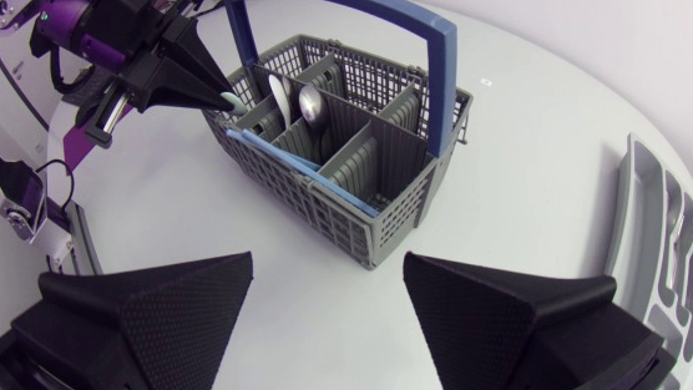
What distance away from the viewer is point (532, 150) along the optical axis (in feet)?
1.06

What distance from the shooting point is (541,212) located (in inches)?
10.91

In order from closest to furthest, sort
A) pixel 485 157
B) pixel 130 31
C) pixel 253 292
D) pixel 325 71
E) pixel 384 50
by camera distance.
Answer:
pixel 130 31, pixel 253 292, pixel 325 71, pixel 485 157, pixel 384 50

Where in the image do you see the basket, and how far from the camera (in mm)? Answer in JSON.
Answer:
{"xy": [355, 213], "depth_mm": 169}

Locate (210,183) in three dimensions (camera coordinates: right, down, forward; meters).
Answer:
(-0.178, -0.014, 0.341)

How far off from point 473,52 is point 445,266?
1.703 ft

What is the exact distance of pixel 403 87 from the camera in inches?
10.61

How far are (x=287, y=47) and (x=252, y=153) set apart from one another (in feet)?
0.49

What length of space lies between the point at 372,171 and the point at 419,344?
0.16m

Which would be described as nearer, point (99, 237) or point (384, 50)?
point (99, 237)

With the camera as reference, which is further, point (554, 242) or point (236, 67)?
point (236, 67)

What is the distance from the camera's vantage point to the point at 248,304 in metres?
0.26

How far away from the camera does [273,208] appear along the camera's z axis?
31.3cm

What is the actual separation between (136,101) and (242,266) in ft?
0.53

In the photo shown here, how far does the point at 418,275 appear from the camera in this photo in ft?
0.32

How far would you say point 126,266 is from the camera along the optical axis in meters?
0.28

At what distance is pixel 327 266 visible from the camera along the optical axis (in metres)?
0.27

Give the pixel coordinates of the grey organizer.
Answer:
(666, 246)

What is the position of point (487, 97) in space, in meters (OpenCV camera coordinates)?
(0.221, -0.148, 0.382)
